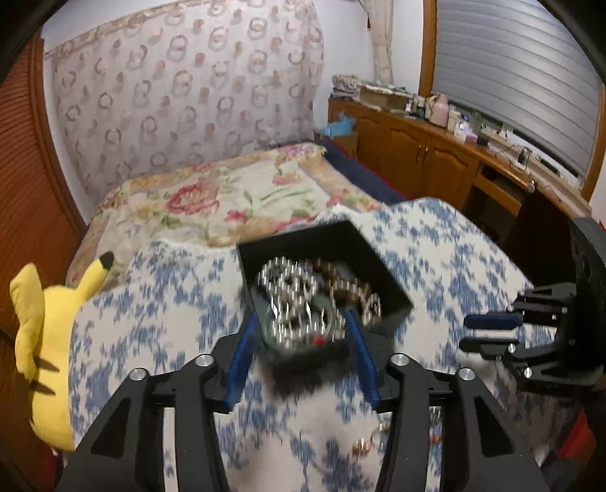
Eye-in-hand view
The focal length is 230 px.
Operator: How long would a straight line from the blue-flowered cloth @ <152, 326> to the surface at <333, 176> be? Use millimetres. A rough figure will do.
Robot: About 1009 mm.
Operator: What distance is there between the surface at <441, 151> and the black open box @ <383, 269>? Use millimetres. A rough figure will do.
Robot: About 1340 mm.
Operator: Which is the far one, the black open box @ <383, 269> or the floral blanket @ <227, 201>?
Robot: The floral blanket.
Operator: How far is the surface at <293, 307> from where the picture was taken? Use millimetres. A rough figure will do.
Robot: About 219 mm.
